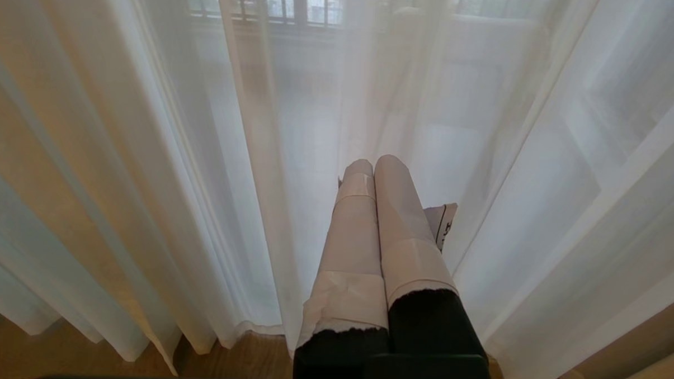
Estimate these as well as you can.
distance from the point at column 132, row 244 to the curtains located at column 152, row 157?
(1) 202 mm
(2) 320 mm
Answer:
(1)
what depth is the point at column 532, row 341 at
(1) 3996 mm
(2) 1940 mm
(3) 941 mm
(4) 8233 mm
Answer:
(3)
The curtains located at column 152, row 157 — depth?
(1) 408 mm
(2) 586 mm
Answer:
(2)
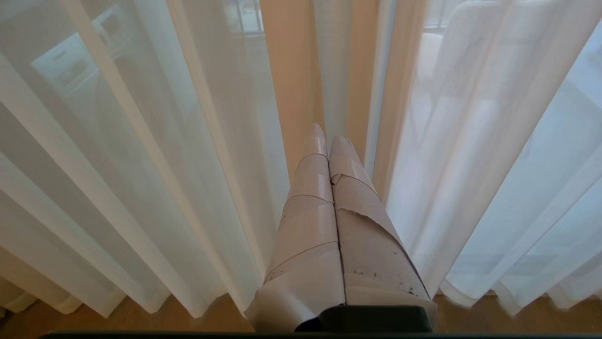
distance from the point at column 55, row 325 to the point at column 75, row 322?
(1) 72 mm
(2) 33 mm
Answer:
(1)
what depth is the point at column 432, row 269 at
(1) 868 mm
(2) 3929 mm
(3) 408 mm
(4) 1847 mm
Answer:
(1)
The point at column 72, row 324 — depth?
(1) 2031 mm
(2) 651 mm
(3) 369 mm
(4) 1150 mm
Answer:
(4)
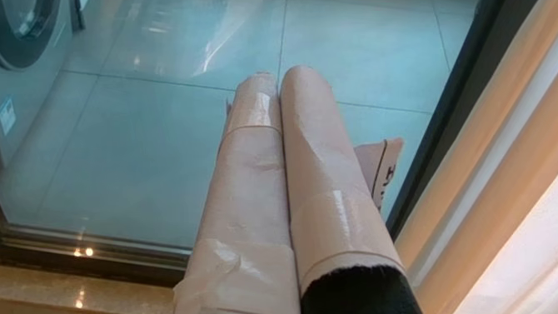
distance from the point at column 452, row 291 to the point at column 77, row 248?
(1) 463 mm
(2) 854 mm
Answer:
(2)
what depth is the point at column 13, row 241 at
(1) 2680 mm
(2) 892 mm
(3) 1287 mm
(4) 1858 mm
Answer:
(3)
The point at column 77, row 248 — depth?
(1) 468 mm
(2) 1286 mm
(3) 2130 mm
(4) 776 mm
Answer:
(2)
